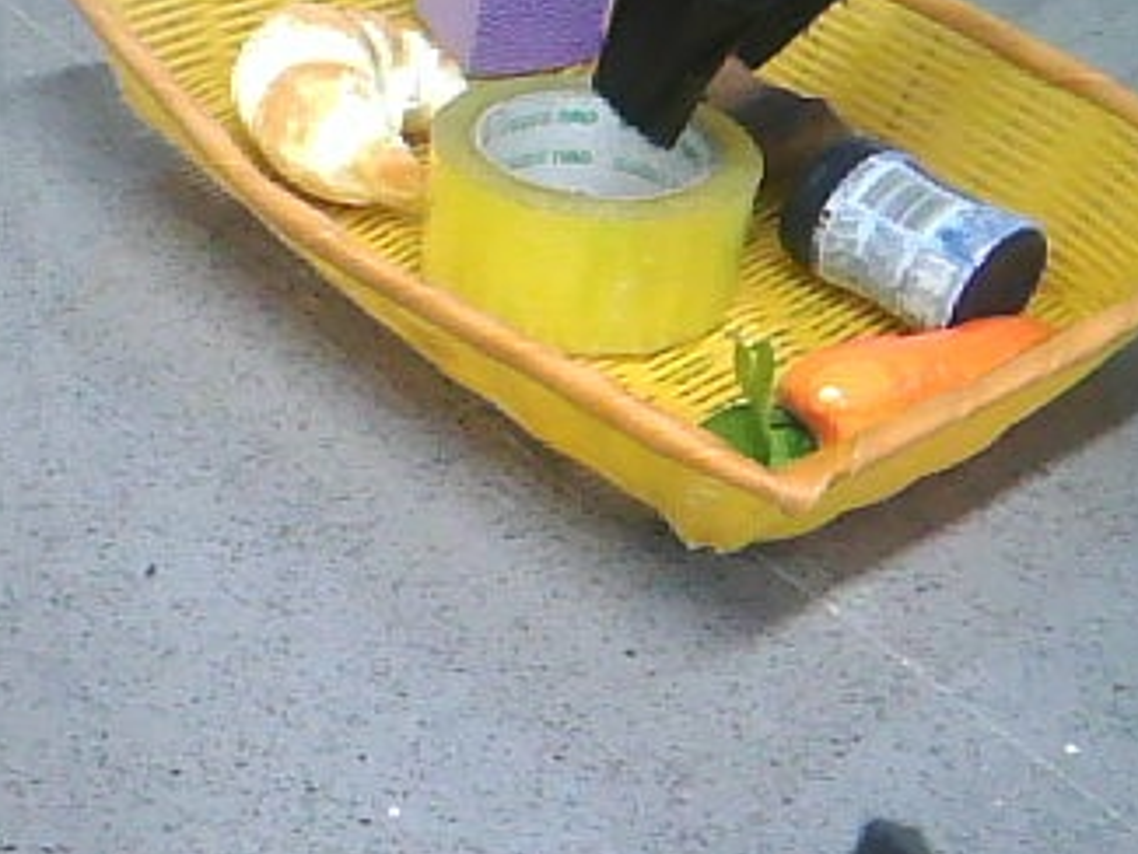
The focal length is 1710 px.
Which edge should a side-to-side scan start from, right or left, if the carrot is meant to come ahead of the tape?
Right.
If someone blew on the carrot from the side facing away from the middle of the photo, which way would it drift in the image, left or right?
Left.
